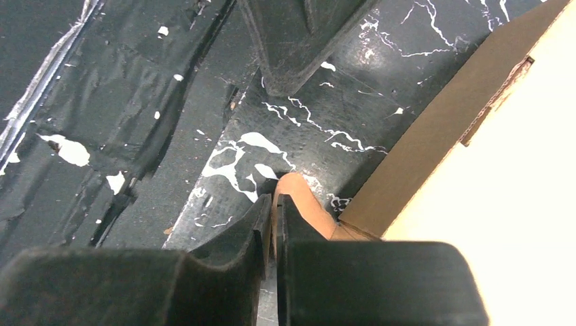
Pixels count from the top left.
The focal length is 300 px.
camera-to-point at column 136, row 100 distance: 179 millimetres
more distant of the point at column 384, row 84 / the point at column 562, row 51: The point at column 384, row 84
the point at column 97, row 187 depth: 175 millimetres
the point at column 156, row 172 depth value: 183 millimetres
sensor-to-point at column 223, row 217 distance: 182 millimetres
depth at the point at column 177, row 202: 185 millimetres
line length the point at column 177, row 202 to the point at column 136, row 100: 67 millimetres
